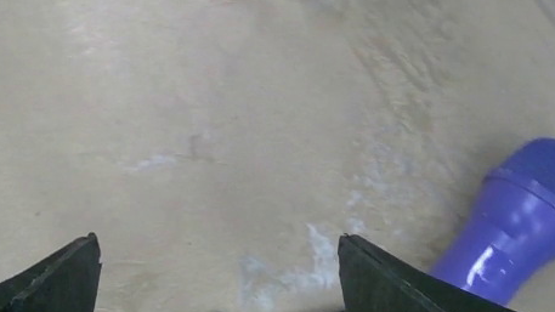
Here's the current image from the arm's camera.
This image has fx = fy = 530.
Is the purple microphone at (541, 193) to the left of the tool center point of the end effector? Yes or no?
No.
Would going 4 cm forward leave the gripper's fingertips short of the purple microphone at (541, 193)? Yes or no?
Yes.
